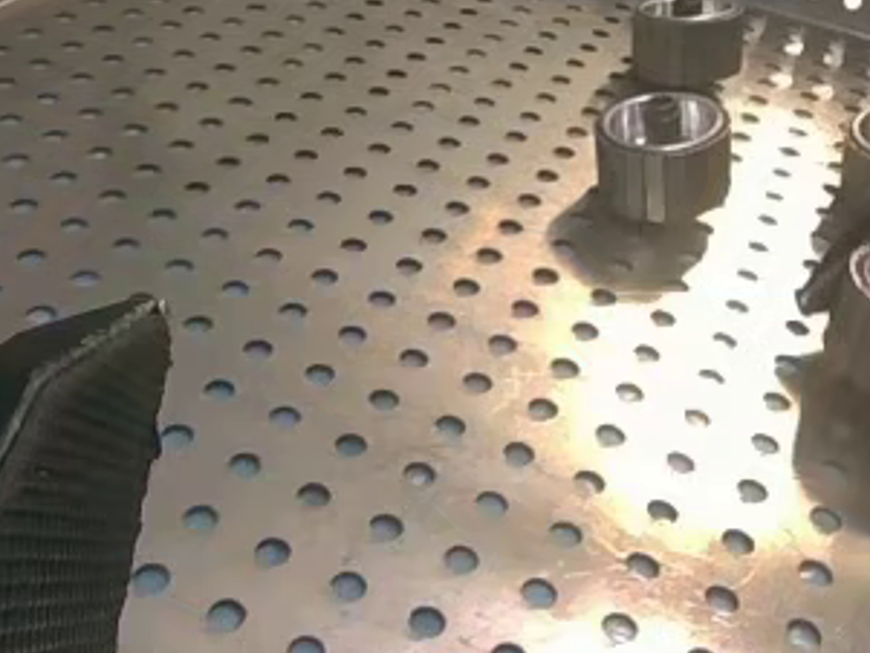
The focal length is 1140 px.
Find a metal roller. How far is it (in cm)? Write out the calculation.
Location: (666, 143)
Edge pixels: (599, 158), (729, 158)
Span in pixels = 729 - 599 = 130 px
Real span ≈ 3.4 cm
Depth = focal length · real span / span in pixels = 1140 · 3.4 / 130 = 29.8 cm
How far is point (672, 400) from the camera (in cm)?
24.1
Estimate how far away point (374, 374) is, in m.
0.236
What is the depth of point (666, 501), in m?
0.215
